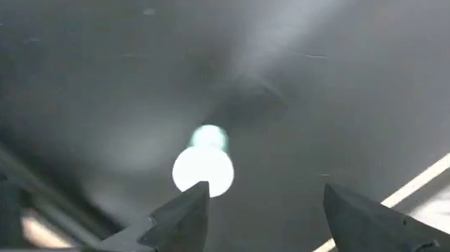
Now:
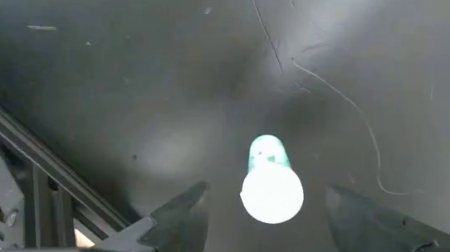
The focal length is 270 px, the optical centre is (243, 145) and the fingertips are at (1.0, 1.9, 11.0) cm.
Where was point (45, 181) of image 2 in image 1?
out of view
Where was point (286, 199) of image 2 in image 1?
[216, 174]
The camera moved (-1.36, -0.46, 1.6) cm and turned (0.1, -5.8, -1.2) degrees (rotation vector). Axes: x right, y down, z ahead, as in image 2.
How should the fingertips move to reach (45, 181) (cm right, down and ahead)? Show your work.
Match in image 1: out of view, so can't triangulate
Depth by eye ≈ 16.0 cm
Right of the camera ≈ -12.0 cm
Down from the camera ≈ 2.2 cm
Offset = (right, down, depth) − fingertips = (-12.0, 2.2, 16.0) − (1.0, 1.9, 11.0) = (-13.0, 0.3, 5.0) cm
Would the fingertips close on that exact spot? no
